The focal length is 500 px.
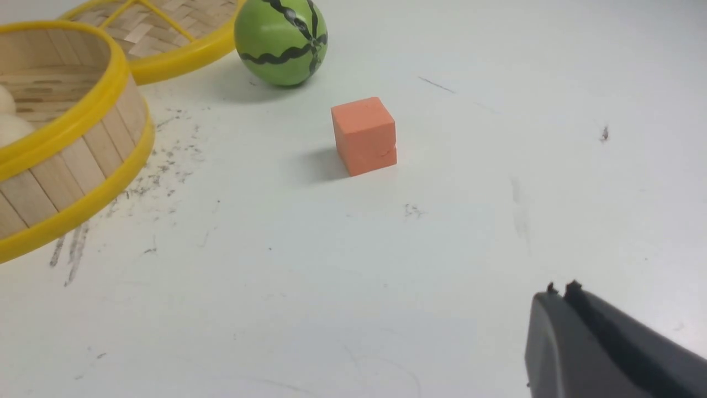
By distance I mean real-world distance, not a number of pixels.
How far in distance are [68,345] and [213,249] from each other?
9.0 cm

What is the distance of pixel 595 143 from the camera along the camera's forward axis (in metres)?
0.346

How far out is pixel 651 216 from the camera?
0.968 ft

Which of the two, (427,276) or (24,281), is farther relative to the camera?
(24,281)

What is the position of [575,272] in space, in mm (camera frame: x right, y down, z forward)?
(114, 35, 272)

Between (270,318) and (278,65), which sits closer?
(270,318)

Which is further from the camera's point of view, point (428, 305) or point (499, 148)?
point (499, 148)

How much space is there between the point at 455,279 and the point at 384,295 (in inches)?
1.59

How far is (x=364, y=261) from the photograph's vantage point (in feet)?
0.949

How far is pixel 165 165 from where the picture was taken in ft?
1.217

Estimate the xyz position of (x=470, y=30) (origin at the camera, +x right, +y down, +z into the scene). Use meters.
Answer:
(0.102, -0.171, 0.484)

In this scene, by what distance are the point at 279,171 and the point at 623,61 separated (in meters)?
0.298

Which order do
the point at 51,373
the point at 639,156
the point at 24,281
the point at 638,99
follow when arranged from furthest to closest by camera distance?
the point at 638,99 > the point at 639,156 > the point at 24,281 > the point at 51,373

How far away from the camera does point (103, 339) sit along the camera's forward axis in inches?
10.50

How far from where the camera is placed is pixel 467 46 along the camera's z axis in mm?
462

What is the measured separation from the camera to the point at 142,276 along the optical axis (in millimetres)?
296

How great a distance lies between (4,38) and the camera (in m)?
0.420

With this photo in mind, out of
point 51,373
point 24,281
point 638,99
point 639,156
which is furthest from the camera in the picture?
point 638,99

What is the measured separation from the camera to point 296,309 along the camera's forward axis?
0.270m

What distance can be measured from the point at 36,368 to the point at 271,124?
0.226 metres

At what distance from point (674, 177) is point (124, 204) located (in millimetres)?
360

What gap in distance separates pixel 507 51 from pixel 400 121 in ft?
0.454

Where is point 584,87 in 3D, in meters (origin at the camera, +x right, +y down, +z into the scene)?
(0.173, -0.095, 0.396)
